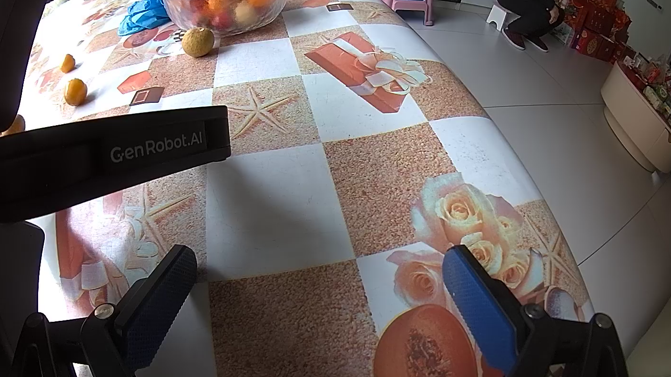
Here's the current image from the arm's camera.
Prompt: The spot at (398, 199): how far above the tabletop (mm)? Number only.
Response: 0

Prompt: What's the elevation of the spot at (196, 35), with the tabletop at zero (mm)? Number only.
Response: 20

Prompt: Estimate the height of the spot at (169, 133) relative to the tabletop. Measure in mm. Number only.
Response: 58

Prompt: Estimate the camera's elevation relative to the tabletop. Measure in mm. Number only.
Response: 118

